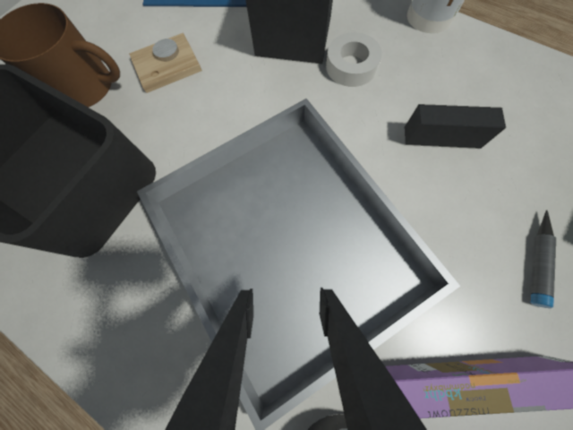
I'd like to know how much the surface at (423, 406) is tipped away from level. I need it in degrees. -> 0
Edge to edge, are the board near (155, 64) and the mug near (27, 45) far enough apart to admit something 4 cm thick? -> No.
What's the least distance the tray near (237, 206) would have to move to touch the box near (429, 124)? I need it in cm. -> 7
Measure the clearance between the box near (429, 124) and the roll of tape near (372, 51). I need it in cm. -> 7
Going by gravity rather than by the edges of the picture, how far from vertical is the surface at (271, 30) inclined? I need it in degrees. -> 0
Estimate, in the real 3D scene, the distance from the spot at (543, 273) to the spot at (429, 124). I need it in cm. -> 16
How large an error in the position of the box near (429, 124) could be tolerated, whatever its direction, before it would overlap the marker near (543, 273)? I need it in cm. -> 8
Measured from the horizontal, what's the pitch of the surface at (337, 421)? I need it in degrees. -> 90
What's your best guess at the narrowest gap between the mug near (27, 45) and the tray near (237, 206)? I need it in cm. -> 14
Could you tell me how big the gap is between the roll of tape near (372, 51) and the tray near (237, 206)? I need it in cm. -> 6
